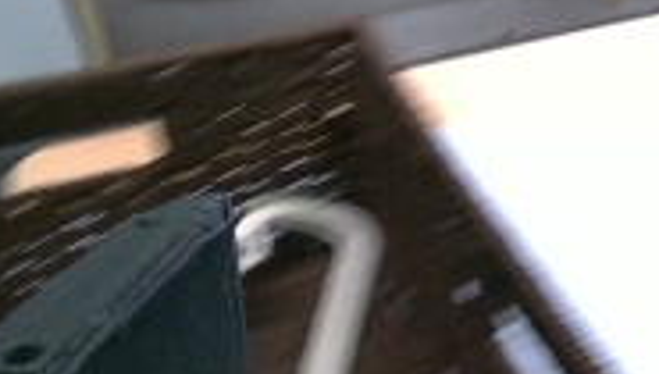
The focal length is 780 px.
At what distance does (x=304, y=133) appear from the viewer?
1.190ft

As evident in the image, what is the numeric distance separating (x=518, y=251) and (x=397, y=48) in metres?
1.476

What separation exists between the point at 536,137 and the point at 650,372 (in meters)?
0.177

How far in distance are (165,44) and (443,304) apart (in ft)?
4.974

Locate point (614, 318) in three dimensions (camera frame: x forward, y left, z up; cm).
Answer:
(35.1, -13.5, -6.3)

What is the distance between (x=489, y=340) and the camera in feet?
0.851

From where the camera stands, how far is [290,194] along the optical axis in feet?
1.250

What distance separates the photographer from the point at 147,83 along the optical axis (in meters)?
0.327

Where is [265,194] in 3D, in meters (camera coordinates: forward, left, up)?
(0.377, 0.028, -0.003)

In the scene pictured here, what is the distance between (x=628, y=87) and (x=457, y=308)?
0.286 m

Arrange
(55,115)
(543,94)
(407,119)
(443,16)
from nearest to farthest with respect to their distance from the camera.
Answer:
(407,119) < (55,115) < (543,94) < (443,16)

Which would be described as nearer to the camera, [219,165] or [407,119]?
[407,119]

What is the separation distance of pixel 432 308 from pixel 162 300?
24.0 cm

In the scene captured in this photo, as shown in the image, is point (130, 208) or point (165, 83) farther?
point (130, 208)

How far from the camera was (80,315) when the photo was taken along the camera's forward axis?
7.3 centimetres

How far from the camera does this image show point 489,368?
26.4 cm

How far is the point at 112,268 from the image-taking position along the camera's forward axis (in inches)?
3.23

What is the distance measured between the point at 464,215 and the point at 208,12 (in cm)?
163.8

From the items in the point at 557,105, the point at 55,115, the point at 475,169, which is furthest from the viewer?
the point at 557,105

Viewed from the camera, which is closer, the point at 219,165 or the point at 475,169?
the point at 219,165

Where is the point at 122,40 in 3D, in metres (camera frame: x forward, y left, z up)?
(1.741, 0.420, 0.307)

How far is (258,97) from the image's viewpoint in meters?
0.345

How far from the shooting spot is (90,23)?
4.793ft
